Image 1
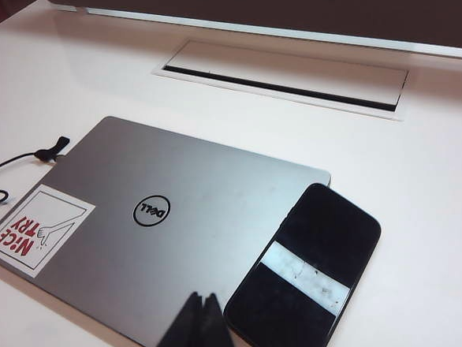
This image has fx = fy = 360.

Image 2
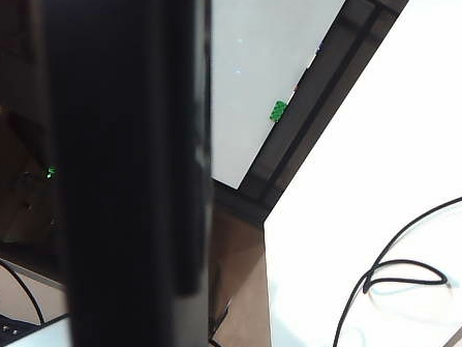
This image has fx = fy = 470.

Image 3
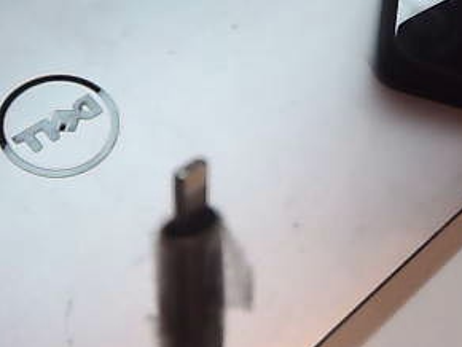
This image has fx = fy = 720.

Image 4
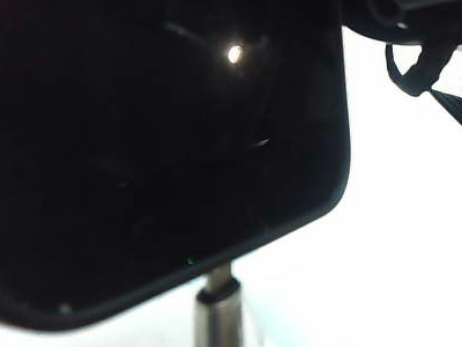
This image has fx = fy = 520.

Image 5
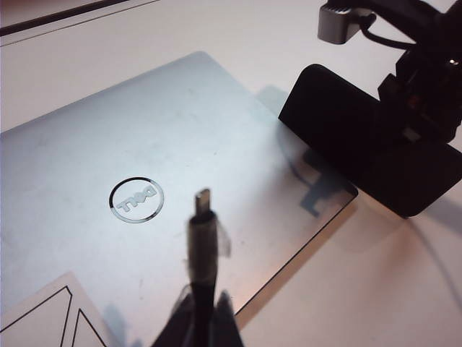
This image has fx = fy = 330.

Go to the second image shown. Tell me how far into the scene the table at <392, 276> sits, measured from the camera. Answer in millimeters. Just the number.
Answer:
422
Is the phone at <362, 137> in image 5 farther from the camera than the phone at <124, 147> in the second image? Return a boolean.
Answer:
true
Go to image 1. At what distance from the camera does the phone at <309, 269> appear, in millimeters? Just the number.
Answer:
307
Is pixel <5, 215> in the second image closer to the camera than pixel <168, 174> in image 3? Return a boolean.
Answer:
false
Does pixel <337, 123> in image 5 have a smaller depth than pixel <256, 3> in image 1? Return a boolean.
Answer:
true
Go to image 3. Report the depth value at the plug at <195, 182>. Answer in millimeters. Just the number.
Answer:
250
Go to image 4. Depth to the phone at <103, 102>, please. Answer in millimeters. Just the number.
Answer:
69
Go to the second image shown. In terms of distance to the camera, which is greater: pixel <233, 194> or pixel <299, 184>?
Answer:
pixel <233, 194>
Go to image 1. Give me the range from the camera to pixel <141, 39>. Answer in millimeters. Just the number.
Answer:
689
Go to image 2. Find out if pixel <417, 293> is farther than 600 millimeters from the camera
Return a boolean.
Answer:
false
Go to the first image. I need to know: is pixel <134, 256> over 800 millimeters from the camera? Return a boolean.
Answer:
false
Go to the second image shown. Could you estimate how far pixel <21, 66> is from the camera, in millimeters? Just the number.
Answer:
2992
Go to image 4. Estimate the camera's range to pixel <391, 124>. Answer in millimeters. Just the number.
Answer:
633
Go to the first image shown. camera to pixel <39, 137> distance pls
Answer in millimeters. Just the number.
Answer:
532
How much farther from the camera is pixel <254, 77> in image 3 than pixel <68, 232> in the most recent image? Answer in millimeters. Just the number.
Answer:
40
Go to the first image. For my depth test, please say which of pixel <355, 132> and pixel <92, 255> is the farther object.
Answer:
pixel <355, 132>
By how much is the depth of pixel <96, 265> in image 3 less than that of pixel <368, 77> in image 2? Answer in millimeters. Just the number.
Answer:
492
